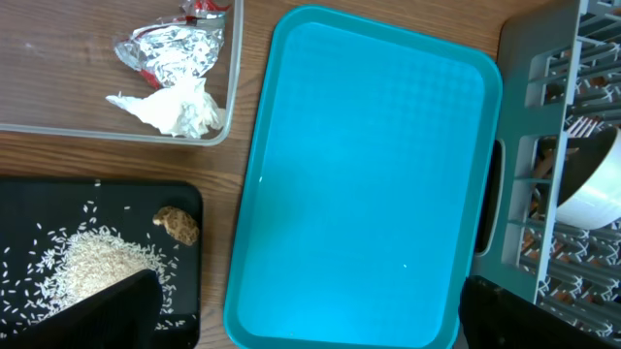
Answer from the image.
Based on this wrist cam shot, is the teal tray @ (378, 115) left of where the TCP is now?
Nope

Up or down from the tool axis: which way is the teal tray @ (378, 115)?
Down

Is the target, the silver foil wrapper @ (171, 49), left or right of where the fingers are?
Left

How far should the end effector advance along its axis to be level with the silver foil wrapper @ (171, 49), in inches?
9.6 in

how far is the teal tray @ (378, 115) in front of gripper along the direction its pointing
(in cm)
31.5 cm

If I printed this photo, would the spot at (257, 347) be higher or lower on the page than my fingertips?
Lower

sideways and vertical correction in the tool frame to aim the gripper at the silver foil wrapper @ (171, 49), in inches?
Left: 5.2 in, then up: 1.9 in

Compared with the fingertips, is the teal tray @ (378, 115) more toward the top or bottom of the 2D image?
Top

